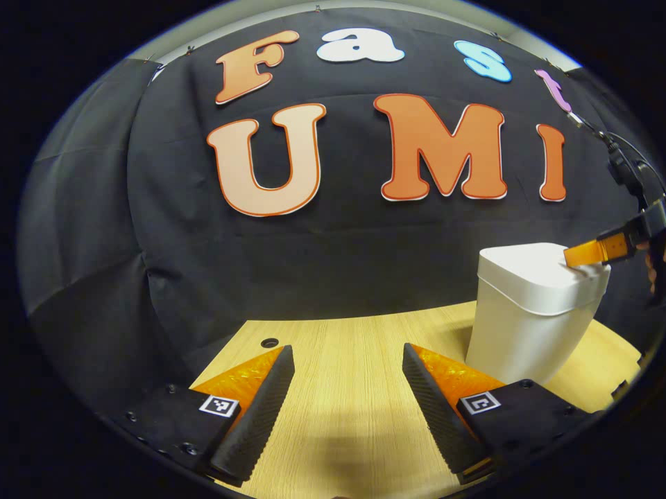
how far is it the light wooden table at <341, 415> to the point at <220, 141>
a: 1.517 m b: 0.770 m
b
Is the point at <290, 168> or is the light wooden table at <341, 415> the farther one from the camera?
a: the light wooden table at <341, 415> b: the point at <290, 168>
b
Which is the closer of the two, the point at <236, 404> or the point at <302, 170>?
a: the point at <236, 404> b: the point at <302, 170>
a
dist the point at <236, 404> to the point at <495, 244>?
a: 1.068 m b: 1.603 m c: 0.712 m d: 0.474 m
c
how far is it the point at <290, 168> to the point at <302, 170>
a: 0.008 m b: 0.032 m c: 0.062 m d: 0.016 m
b
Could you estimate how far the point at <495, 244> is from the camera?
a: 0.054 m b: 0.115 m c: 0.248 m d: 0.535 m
d
